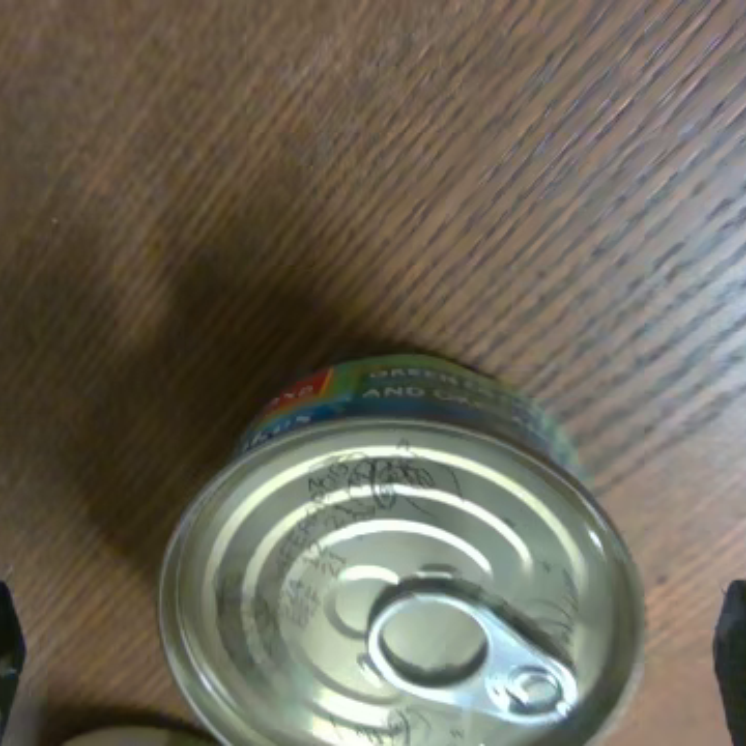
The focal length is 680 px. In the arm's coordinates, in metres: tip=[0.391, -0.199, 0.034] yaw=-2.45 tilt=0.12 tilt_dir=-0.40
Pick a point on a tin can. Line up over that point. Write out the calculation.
Tin can: pixel (400, 589)
Spot straight below the gripper: (376, 573)
Error right in the image ≈ 0.004 m
Error up in the image ≈ -0.002 m
Image right, in the arm's axes = (cos(yaw), sin(yaw)) = (cos(-2.45), sin(-2.45)) = (-0.770, -0.638)
Image up, in the arm's axes = (-sin(yaw), cos(yaw)) = (0.638, -0.770)
Move = error right × image right + error up × image up = 0.004 × (-0.770, -0.638) + (-0.002) × (0.638, -0.770) = (-0.004, -0.001) m
New position = tip + move = (0.391, -0.199) + (-0.004, -0.001) = (0.387, -0.200) m
Distance to move = √((-0.004)² + (-0.001)²) = 0.004 m
Lined up to begin with (within 0.02 m)? 0.004 < 0.02, so yes
